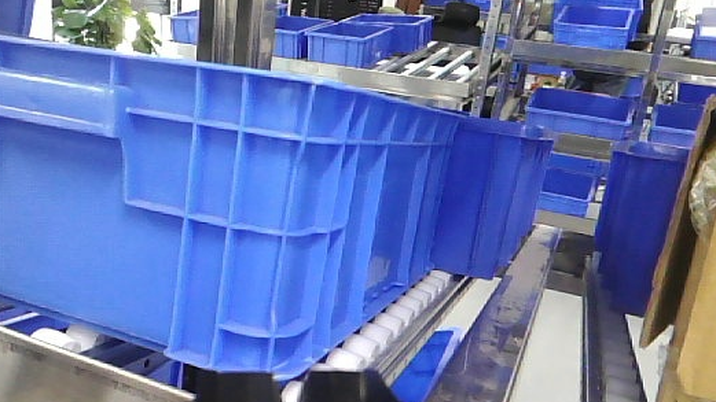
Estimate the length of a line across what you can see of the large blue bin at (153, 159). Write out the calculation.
Actual size ≈ 16.7 cm
Opposite edges: (130, 339), (167, 59)
Apparent size = sqrt((167 - 130)^2 + (339 - 59)^2) = 282 px
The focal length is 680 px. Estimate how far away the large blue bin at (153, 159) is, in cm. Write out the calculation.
Distance = focal length * actual size / apparent size = 680 * 16.7 / 282 = 40.3 cm
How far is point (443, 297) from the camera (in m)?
0.705
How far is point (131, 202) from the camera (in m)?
0.388
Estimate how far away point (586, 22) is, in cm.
258.8
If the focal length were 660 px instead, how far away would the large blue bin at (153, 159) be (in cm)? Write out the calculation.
Distance = focal length * actual size / apparent size = 660 * 16.7 / 282 = 39.1 cm
